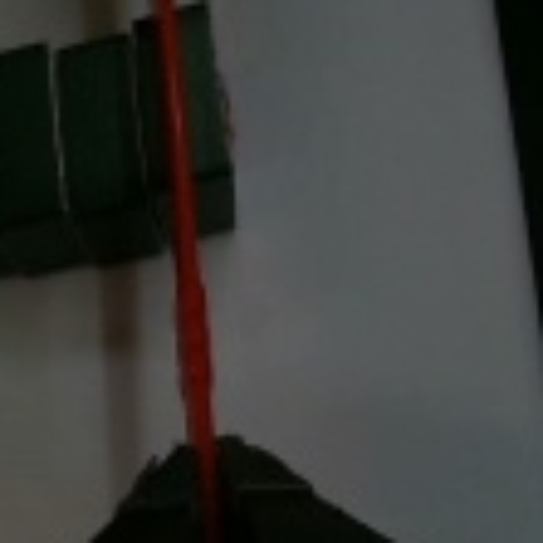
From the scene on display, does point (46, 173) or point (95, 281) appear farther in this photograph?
point (95, 281)

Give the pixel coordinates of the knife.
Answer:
[193,281]

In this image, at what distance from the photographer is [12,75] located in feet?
0.633

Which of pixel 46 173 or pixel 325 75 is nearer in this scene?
pixel 46 173

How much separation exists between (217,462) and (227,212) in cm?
10.1

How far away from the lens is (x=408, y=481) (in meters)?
0.218

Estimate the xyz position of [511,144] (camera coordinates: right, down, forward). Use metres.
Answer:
(0.070, -0.027, 0.239)

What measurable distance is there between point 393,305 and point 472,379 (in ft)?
0.088

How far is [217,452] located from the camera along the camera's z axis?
0.392 feet

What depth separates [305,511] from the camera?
0.329 feet

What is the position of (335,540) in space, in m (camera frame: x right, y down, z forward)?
(0.008, 0.025, 0.093)

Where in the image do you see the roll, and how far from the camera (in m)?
(61, 154), 0.191 m

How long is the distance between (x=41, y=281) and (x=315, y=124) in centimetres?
9.0

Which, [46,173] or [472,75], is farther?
[472,75]

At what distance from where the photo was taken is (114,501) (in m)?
0.214

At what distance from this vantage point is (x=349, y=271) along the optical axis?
230 millimetres

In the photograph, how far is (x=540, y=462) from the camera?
0.220 m

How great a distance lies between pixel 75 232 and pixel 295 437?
7.6 centimetres

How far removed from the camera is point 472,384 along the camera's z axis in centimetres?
22.4
